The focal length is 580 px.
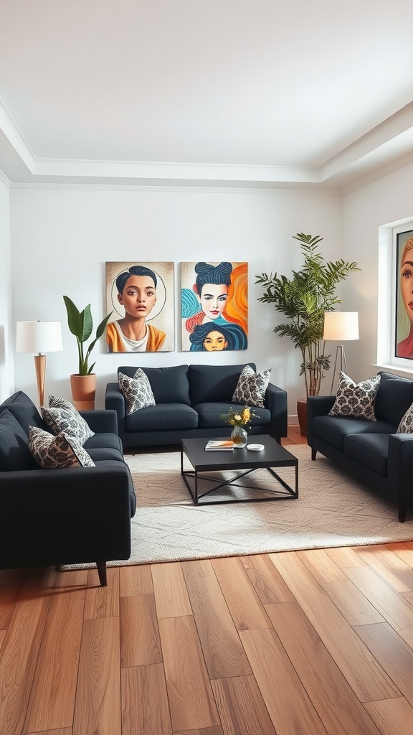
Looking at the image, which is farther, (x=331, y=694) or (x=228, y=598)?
(x=228, y=598)

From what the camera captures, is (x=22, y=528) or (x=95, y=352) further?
(x=95, y=352)

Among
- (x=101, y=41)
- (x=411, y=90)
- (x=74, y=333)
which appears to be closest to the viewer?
(x=101, y=41)

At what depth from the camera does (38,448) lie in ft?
10.1

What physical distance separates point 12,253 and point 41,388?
5.30 ft

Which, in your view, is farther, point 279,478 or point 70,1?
point 279,478

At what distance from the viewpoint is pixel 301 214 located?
6848 millimetres

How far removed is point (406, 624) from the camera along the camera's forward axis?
2562 mm

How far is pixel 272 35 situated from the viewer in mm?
3232

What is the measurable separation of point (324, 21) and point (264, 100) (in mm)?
1209

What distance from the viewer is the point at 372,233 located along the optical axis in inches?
244

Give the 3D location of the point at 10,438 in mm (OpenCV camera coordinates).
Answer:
(-1060, 382, 3125)

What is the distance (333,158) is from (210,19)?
320 centimetres

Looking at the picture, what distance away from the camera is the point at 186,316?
663 cm

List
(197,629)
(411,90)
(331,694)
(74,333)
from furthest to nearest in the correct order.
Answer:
(74,333)
(411,90)
(197,629)
(331,694)

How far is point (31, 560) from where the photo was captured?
287 centimetres

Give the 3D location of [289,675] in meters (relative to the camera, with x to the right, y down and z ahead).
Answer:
(0.31, 1.17, 2.20)

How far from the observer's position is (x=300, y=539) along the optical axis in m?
3.50

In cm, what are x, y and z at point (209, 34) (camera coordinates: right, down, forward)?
(1, -185, 321)

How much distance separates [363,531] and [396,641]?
123 centimetres

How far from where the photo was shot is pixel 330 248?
6.97 m

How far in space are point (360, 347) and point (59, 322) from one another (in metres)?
3.36

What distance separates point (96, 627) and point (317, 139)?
4445 mm
